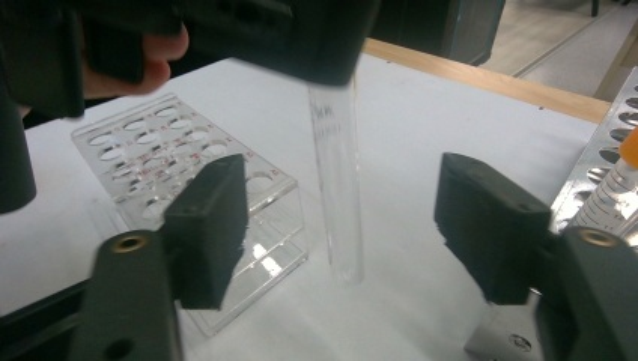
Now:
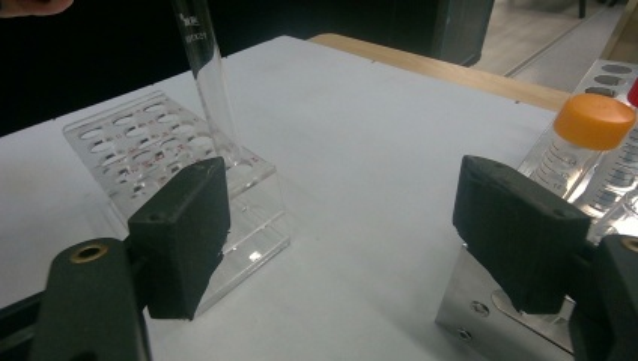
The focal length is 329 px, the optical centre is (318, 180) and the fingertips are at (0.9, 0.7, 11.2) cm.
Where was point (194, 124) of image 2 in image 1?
[209, 130]
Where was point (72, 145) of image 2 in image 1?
[81, 151]
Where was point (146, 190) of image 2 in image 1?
[159, 202]
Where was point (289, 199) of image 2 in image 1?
[309, 213]
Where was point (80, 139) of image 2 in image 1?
[89, 144]
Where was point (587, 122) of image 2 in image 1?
out of view
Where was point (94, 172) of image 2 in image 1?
[102, 178]
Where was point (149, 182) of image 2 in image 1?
[161, 191]
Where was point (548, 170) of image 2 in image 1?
[609, 199]
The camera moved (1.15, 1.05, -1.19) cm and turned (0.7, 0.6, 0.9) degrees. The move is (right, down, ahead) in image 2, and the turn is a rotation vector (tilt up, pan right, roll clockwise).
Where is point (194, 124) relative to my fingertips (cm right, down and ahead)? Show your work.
In image 1: (209, 130)
Lens distortion: small
Without the rotation = (209, 130) rotated by (-0.7, -0.6, -0.9) degrees = (205, 136)
Shift in y = 136 - 124 = 12 px
Pixels from centre = 136 - 180 = -44 px
Depth = (focal length · move down - pixels from centre · move ahead) / shift = (329 · 1.05 - (-44) · (-1.19)) / 12 = (345.45 - 52.36) / 12 = 293.09 / 12 = 24.4 cm
Right of the camera = (x - centre x) · depth / focal length = (194 - 318) · 24.4 / 329 = -9.2 cm
Down from the camera = (y - centre y) · depth / focal length = (124 - 180) · 24.4 / 329 = -4.2 cm
From the fingertips = (right, down, depth) - fingertips = (-9.2, -4.2, 24.4) - (0.9, 0.7, 11.2) = (-10.1, -4.9, 13.2) cm
Between the fingers? no
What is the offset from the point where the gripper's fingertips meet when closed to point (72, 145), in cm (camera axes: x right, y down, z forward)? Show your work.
In image 1: (81, 151)
Lens distortion: small
Without the rotation = (81, 151) rotated by (-0.7, -0.6, -0.9) degrees = (76, 159)
Shift in y = 159 - 145 = 14 px
Pixels from centre = 159 - 180 = -21 px
Depth = (focal length · move down - pixels from centre · move ahead) / shift = (329 · 1.05 - (-21) · (-1.19)) / 14 = (345.45 - 24.99) / 14 = 320.46 / 14 = 22.9 cm
Right of the camera ≈ -17.3 cm
Down from the camera ≈ -2.5 cm
From the fingertips = (right, down, depth) - fingertips = (-17.3, -2.5, 22.9) - (0.9, 0.7, 11.2) = (-18.2, -3.2, 11.7) cm
Between the fingers? no
